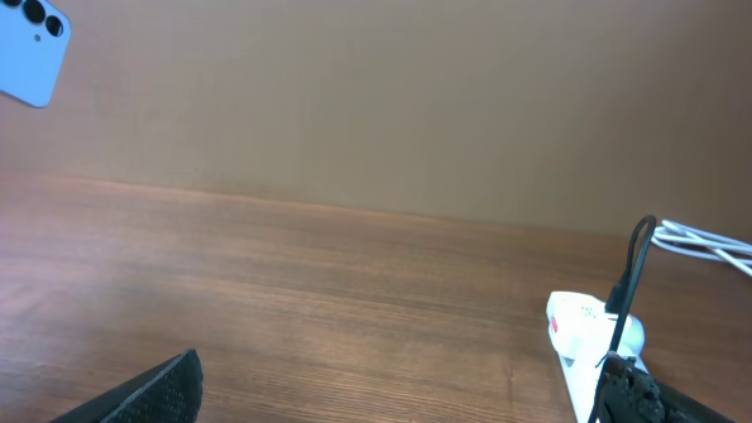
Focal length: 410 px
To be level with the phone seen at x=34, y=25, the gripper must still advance 0.222 m.
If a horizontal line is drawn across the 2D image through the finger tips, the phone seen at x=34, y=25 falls above it.
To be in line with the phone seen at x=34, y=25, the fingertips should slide 0.240 m to the left.
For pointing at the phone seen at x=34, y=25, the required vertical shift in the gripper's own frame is up.
